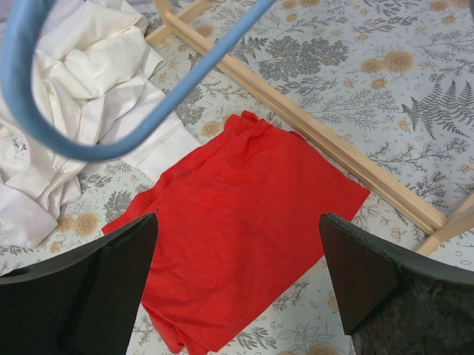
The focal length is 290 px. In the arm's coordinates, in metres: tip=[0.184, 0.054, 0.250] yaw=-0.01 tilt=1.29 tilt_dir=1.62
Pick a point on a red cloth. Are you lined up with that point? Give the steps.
Red cloth: at (239, 206)
Where the gripper would land, going straight down: (278, 269)
Offset right in the image ≈ -0.048 m
Offset up in the image ≈ 0.084 m
Image right, in the arm's axes = (cos(yaw), sin(yaw)) = (cos(-0.01), sin(-0.01)) = (1.000, -0.010)
Image up, in the arm's axes = (-sin(yaw), cos(yaw)) = (0.010, 1.000)
Move = offset right × image right + offset up × image up = -0.048 × (1.000, -0.010) + 0.084 × (0.010, 1.000) = (-0.047, 0.084) m
New position = tip + move = (0.184, 0.054) + (-0.047, 0.084) = (0.137, 0.138) m
Distance to move = √((-0.047)² + 0.084²) = 0.096 m
Lined up (within 0.02 m)? 0.096 ≥ 0.02, so no
